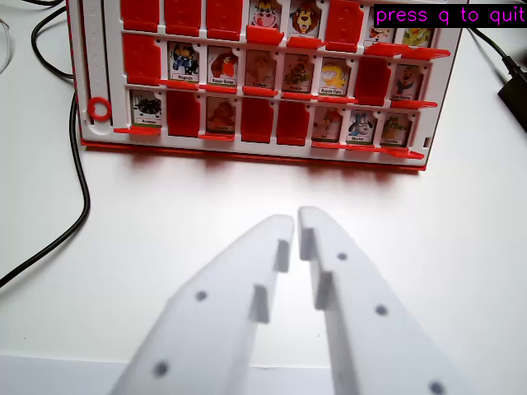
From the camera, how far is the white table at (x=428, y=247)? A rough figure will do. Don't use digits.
two hundred thirty-seven millimetres
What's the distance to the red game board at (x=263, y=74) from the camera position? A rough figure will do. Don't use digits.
two hundred forty millimetres
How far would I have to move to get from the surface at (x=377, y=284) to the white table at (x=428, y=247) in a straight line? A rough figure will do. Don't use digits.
two hundred three millimetres
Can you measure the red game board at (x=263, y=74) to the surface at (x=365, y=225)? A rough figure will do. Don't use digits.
one hundred fifty-four millimetres
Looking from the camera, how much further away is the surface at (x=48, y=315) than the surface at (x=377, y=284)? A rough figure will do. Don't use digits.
one hundred twenty-four millimetres
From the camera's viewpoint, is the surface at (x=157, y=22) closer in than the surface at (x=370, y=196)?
yes
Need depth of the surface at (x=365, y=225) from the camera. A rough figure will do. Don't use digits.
two hundred forty-two millimetres
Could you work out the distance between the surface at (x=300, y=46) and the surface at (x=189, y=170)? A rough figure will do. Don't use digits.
one hundred thirty-eight millimetres
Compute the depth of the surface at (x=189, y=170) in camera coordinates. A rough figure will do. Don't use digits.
two hundred fifty-four millimetres
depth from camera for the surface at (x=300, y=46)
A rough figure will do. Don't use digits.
two hundred twenty-five millimetres
